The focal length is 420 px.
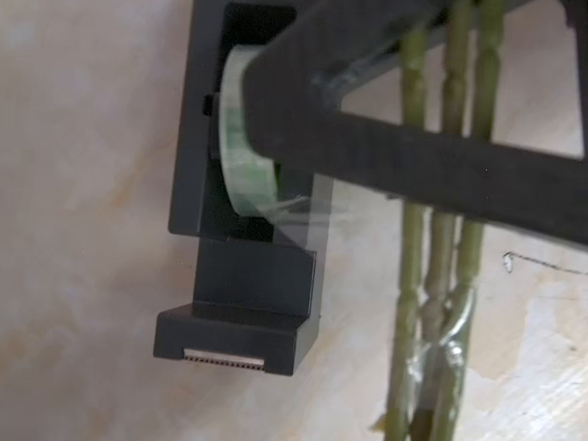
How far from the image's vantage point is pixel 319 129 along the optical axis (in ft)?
0.217

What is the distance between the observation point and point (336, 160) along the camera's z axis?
65mm

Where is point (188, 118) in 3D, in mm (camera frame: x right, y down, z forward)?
(-31, -29, 135)

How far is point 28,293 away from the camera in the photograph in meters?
0.200

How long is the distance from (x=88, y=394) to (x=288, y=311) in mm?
110

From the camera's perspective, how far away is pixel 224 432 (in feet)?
0.587

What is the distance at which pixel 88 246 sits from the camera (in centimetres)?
19.7

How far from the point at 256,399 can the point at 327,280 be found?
5.7 cm

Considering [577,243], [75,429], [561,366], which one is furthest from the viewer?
[75,429]

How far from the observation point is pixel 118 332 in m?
0.191

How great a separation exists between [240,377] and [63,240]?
98 mm

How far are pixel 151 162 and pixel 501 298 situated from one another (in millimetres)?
160

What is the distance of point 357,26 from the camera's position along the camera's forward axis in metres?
0.063

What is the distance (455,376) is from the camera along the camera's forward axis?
67 millimetres

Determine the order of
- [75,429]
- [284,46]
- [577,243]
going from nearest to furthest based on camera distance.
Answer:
1. [577,243]
2. [284,46]
3. [75,429]

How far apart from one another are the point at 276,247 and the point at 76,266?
0.346 ft

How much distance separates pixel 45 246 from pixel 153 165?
6.0cm

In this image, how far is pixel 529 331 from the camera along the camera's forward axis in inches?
6.28

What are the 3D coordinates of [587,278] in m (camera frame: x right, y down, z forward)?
(0.120, 0.022, 0.157)

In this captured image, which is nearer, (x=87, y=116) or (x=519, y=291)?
(x=519, y=291)

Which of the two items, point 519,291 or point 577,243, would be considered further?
point 519,291

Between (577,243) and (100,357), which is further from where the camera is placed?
(100,357)

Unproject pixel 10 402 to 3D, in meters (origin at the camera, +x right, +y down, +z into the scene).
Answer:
(-0.126, 0.077, 0.198)
